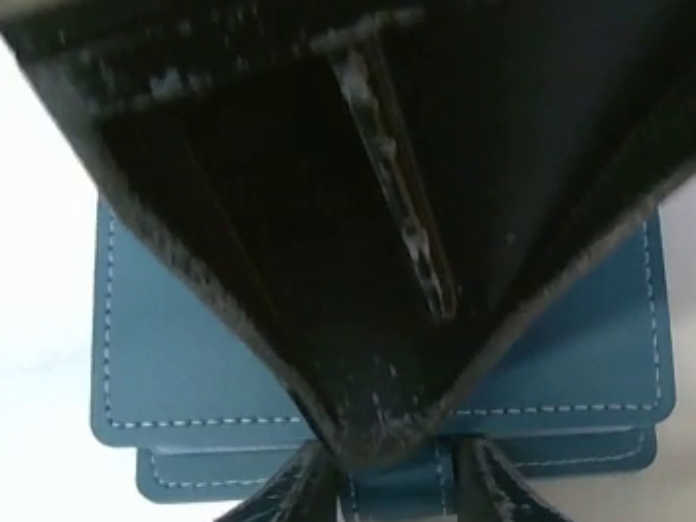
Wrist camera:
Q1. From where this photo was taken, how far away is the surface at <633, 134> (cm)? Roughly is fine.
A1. 8 cm

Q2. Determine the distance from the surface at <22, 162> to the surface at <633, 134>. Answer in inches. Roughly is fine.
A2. 6 in

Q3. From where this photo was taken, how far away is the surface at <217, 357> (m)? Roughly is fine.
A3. 0.14 m

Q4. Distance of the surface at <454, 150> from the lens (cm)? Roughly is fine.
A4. 9 cm

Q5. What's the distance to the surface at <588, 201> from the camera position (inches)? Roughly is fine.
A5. 4 in

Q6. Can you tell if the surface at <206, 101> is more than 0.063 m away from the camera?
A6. Yes

